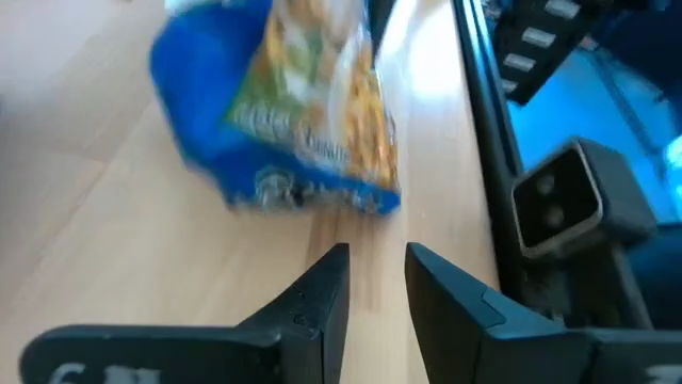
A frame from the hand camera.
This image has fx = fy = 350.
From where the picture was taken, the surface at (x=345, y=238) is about 164 millimeters away.
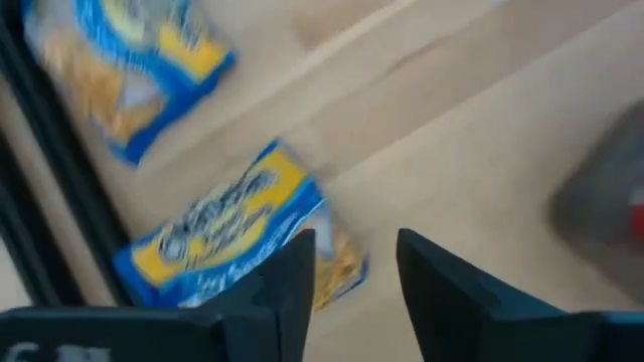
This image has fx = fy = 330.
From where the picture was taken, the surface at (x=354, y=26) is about 250 millimeters away.
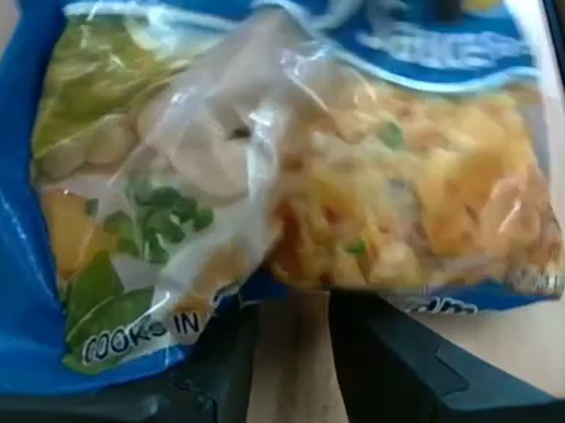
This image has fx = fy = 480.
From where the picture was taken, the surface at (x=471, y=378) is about 64 millimeters away.
